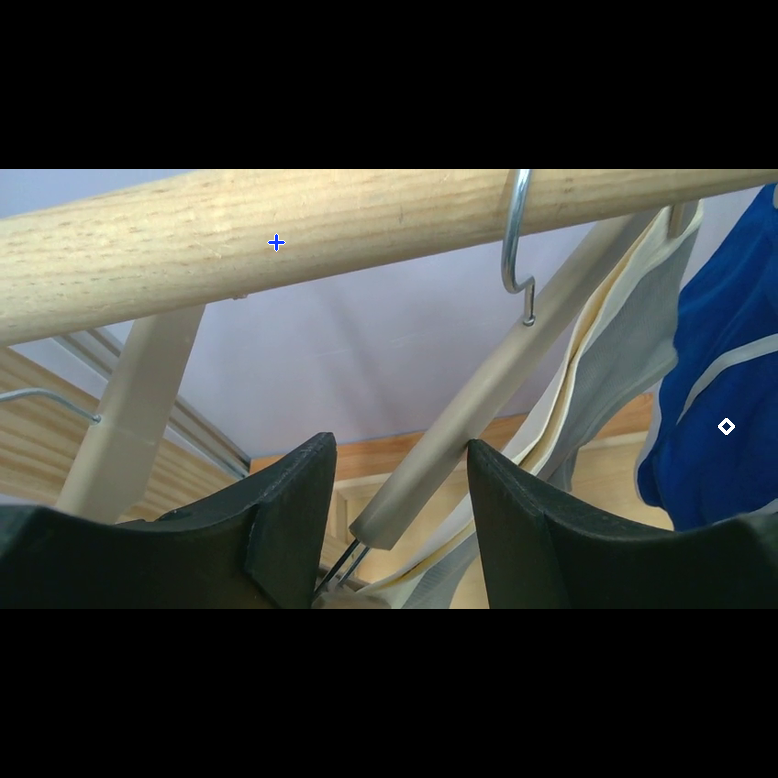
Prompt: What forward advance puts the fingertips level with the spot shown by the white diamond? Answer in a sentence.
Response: The forward distance from the fingertips along the gripper's axis to the spot shown by the white diamond is 5.7 cm.

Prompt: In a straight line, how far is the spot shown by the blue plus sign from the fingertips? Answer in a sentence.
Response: Distance from the claw tips to the spot shown by the blue plus sign is estimated at 8.8 cm.

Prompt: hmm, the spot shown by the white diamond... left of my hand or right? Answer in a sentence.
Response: From the hand's current position, the spot shown by the white diamond is to the right.

